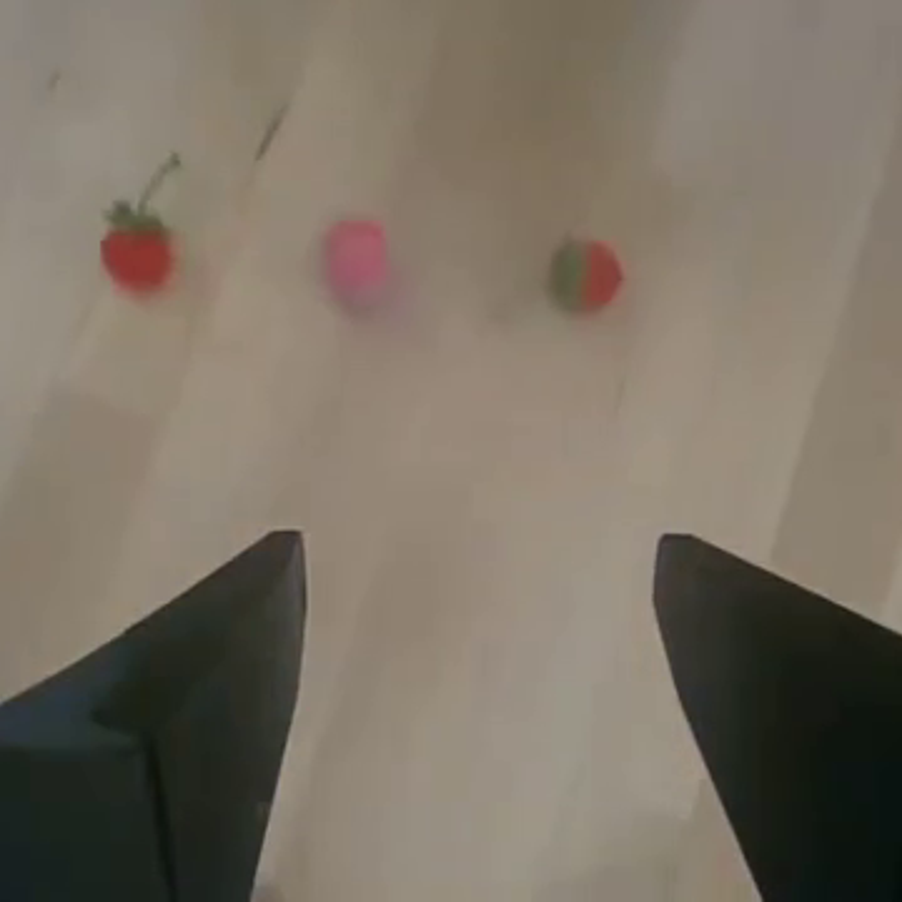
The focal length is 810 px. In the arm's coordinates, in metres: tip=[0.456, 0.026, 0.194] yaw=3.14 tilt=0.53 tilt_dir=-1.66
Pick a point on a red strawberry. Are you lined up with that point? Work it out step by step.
Red strawberry: pixel (587, 274)
Going straight down, the gripper lands at: (394, 591)
Offset right in the picture ≈ 0.075 m
Offset up in the picture ≈ 0.121 m
Picture right, in the arm's axes = (cos(yaw), sin(yaw)) = (cos(3.14), sin(3.14)) = (-1.000, 0.002)
Picture up, in the arm's axes = (-sin(yaw), cos(yaw)) = (-0.002, -1.000)
Move = offset right × picture right + offset up × picture up = 0.075 × (-1.000, 0.002) + 0.121 × (-0.002, -1.000) = (-0.075, -0.121) m
Goal = tip + move = (0.456, 0.026) + (-0.075, -0.121) = (0.381, -0.095) m
Distance to move = √((-0.075)² + (-0.121)²) = 0.142 m
Lined up (within 0.02 m)? 0.142 ≥ 0.02, so no
